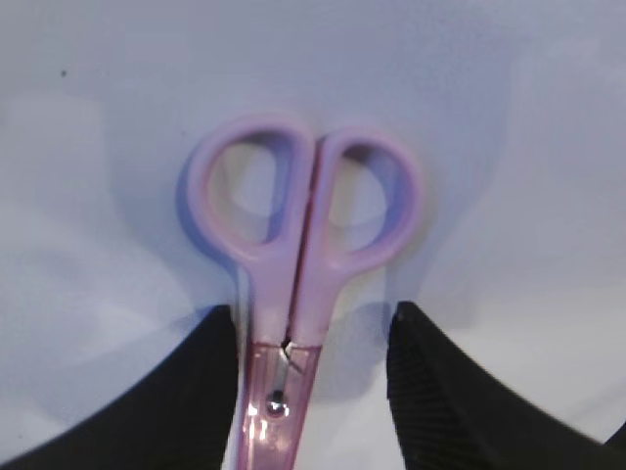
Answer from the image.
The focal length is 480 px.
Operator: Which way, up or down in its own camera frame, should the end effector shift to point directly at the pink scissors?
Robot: up
